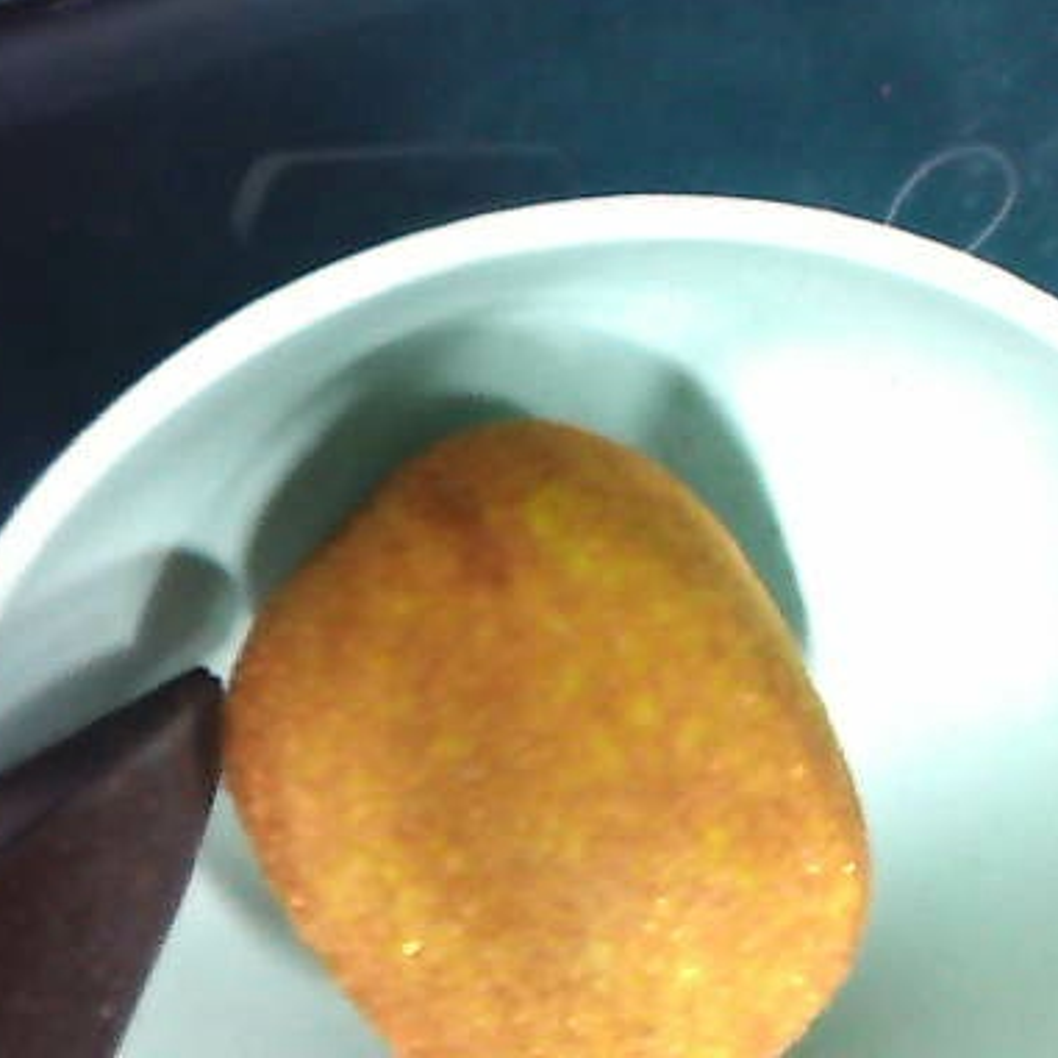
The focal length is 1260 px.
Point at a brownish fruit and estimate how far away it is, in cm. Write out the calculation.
Location: (542, 787)
Opposite edges: (295, 924), (794, 643)
Size in the image = √((794 - 295)² + (924 - 643)²) = 573 px
True size ≈ 5.2 cm
Distance from the camera = focal length · true size / size in the image = 1260 · 5.2 / 573 = 11.4 cm
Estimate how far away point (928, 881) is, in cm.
14.6
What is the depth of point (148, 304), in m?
0.148
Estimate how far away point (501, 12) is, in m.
0.150
